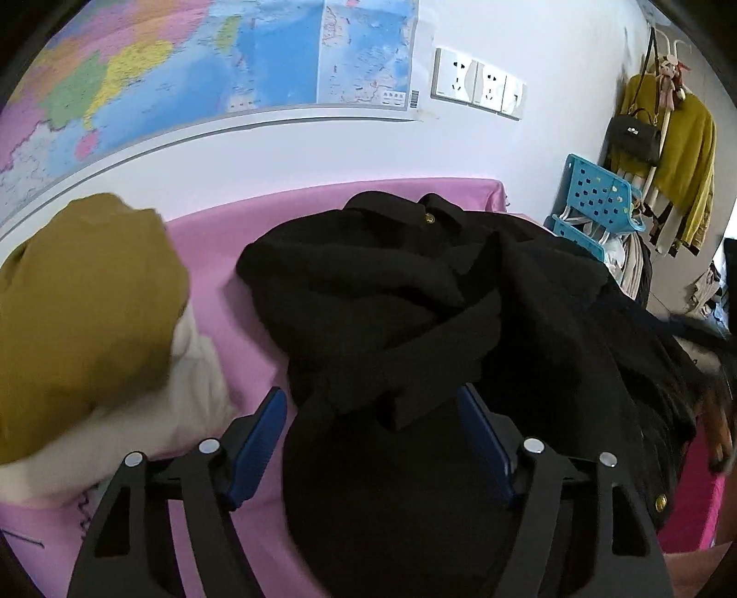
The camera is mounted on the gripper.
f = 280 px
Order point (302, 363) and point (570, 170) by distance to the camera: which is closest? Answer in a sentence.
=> Point (302, 363) is closer to the camera.
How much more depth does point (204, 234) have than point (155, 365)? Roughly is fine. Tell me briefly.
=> 0.17 m farther.
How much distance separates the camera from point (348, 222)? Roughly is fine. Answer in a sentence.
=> It's about 0.28 m away.
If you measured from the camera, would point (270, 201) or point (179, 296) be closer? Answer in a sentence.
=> Point (179, 296) is closest.
